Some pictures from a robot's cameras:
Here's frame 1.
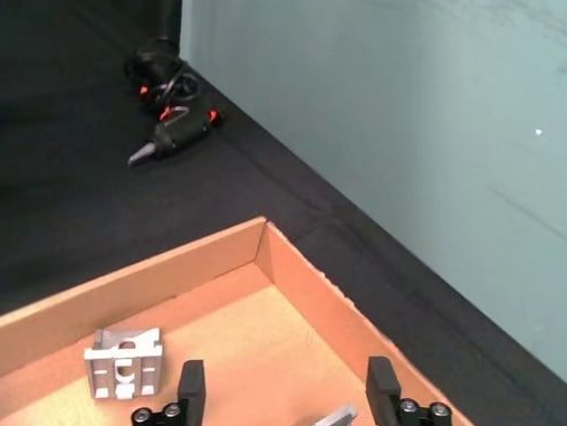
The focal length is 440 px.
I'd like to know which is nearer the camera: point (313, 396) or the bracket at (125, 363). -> bracket at (125, 363)
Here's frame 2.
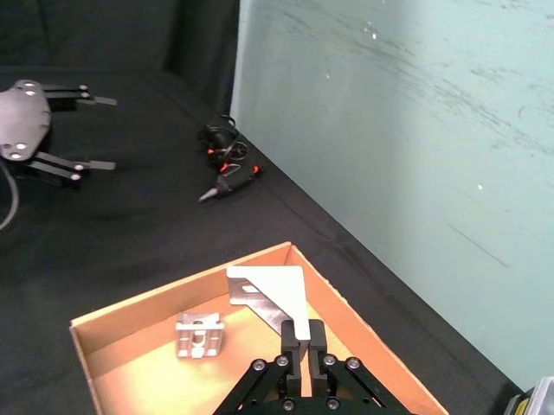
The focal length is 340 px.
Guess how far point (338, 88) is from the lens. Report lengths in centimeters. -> 74.4
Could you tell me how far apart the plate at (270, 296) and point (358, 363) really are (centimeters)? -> 4.6
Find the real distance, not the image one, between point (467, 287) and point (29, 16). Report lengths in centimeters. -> 95.3
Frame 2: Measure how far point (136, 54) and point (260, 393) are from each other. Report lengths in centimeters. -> 83.4
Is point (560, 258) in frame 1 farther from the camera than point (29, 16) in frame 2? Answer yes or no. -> No
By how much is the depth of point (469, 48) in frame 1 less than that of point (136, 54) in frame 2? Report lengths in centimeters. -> 22.0
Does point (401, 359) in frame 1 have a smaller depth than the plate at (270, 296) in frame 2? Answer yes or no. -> No
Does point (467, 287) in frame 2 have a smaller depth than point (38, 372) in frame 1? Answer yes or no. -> No
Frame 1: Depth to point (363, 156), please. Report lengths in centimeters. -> 72.1
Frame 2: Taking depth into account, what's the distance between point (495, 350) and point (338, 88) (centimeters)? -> 59.3
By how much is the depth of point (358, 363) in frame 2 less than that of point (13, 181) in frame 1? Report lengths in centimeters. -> 17.9
